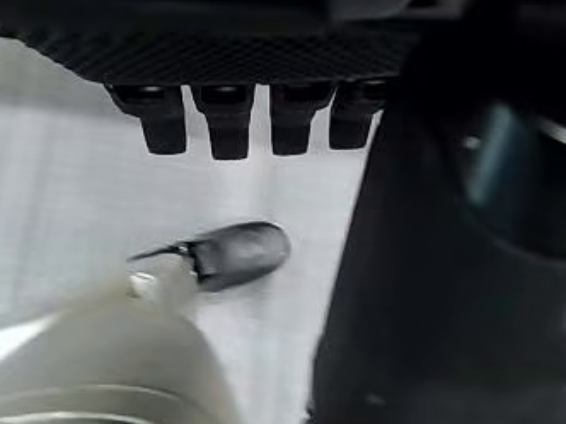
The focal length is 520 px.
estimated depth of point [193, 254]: 22.5 inches
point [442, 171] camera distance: 1.8 inches
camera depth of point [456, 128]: 1.8 inches
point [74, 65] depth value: 3.2 inches
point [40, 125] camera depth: 24.6 inches
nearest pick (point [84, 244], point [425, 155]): point [425, 155]
